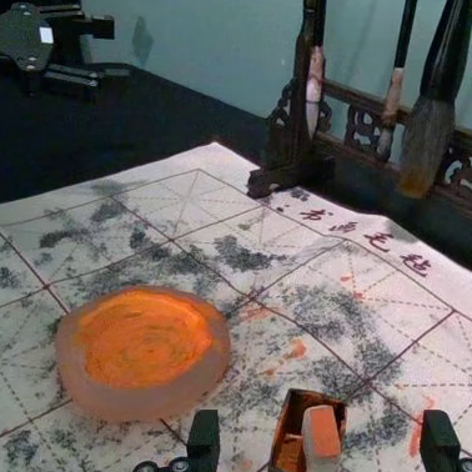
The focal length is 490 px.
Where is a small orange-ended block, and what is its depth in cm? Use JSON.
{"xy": [319, 428], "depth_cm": 17.4}
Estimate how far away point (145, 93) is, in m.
0.695
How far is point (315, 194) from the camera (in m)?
0.470
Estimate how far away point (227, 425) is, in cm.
24.9
